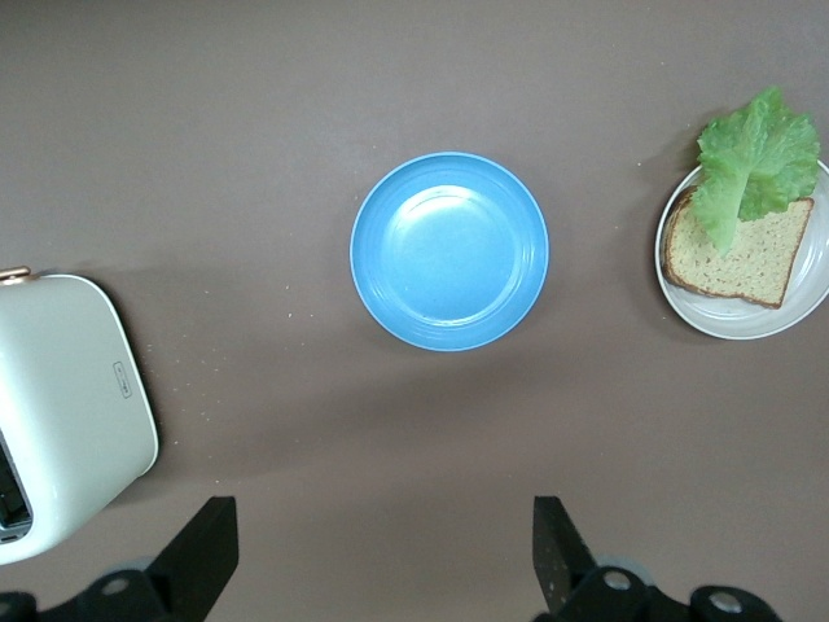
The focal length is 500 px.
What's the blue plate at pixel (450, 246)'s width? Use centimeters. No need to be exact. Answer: 20 cm
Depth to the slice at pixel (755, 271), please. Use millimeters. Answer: 510 mm
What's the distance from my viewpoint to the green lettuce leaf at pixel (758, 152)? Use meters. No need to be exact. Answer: 0.47 m
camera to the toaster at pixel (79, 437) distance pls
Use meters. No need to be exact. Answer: 0.43 m
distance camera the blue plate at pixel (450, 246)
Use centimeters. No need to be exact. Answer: 52 cm
